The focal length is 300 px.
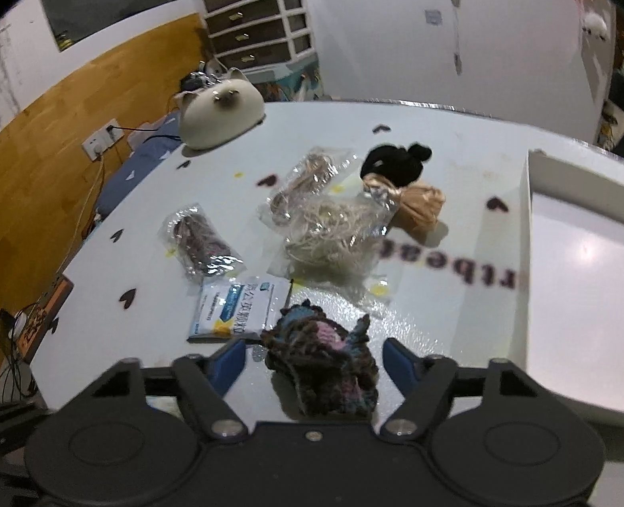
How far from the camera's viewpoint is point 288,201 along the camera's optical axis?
13.42 inches

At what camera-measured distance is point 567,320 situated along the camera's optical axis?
18.4 cm

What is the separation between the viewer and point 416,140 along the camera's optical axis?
15.91 inches

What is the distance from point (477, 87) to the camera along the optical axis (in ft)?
2.765

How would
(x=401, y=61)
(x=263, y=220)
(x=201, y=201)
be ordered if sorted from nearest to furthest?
(x=263, y=220), (x=201, y=201), (x=401, y=61)

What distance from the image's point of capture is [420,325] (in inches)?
8.90

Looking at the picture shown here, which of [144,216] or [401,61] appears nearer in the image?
[144,216]

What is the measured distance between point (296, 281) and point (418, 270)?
11.6 centimetres

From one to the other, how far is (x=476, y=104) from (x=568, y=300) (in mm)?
1008

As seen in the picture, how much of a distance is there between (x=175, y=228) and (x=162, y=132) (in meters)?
0.745

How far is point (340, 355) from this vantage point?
0.149 meters

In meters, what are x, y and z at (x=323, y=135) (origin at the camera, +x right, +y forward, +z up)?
(0.018, 0.464, 0.196)

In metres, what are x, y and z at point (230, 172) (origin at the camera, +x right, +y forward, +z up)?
(-0.129, 0.448, 0.130)

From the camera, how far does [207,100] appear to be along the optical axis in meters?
0.472

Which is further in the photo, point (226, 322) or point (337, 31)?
point (337, 31)

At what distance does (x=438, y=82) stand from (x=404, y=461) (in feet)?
3.956

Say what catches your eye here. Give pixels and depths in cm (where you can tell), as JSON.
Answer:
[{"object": "black scrunchie", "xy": [393, 160], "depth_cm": 29.2}, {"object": "white tray", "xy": [581, 271]}, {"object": "cat-shaped lamp", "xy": [221, 112], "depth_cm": 48.7}]

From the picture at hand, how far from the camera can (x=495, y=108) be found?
33.96 inches
